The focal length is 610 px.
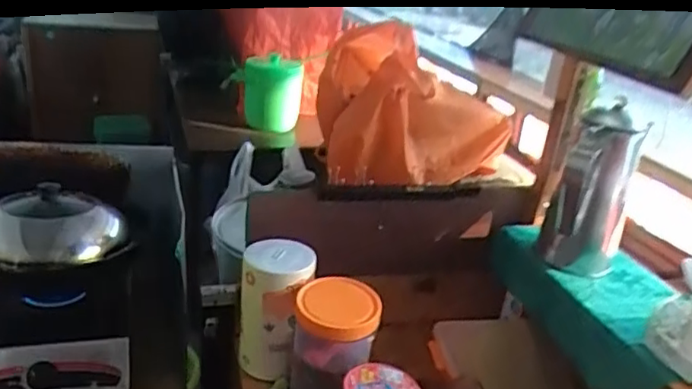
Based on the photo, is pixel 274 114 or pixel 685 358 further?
pixel 274 114

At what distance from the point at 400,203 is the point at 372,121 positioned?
0.15 metres

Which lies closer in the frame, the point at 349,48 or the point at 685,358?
the point at 685,358

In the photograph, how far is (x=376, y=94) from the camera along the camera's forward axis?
3.603 feet

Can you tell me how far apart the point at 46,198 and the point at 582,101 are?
1008mm

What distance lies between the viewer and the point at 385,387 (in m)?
0.84

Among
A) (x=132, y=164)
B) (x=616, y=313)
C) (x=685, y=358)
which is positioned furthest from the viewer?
(x=132, y=164)

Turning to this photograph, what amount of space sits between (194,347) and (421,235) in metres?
0.99

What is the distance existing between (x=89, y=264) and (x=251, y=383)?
0.36 meters

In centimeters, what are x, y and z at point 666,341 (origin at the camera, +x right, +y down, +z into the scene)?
(40.7, 18.7, 77.1)

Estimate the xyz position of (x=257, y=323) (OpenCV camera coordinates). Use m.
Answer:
(-0.140, 0.204, 0.962)

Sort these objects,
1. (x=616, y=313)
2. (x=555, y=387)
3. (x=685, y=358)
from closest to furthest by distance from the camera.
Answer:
1. (x=685, y=358)
2. (x=616, y=313)
3. (x=555, y=387)

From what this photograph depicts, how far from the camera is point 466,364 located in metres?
1.06

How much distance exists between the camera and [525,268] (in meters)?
1.08

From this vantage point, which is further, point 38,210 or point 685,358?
point 38,210

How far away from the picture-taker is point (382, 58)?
1118 mm

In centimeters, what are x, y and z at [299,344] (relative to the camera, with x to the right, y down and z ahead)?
(-6.9, 22.5, 91.2)

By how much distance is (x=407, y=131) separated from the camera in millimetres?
1063

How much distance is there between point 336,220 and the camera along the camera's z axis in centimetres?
107.6

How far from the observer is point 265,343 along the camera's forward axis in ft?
3.18

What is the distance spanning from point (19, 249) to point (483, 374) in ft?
2.89

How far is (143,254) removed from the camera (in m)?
1.10

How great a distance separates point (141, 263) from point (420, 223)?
51.6 centimetres
